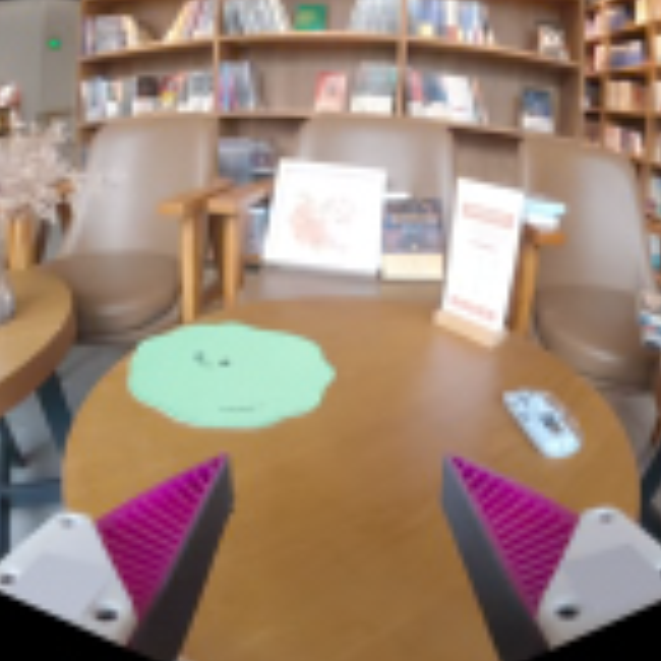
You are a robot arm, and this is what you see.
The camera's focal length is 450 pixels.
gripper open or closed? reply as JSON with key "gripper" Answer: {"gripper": "open"}
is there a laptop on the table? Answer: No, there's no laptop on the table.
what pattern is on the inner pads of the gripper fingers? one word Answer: Ridged
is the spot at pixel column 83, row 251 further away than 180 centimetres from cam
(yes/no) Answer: no
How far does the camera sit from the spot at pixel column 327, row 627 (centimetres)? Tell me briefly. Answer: Close to 24.9 centimetres.
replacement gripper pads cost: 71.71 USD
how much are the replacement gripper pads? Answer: 71.71 USD
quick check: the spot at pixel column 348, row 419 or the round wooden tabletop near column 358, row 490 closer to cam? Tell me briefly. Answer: The round wooden tabletop near column 358, row 490, it seems.
